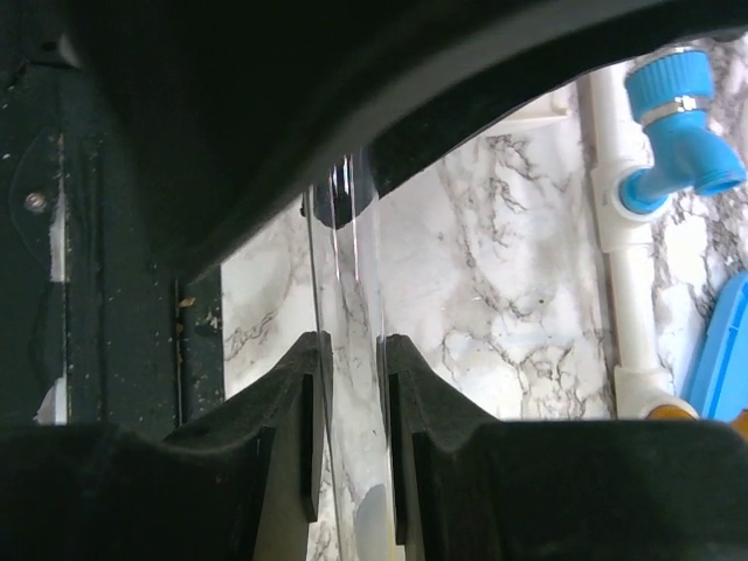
The depth at the tube at 341,203 is 10.7 cm.
Measured left/right from the fingertips, the tube at 341,203 sits 0.2 cm to the left.
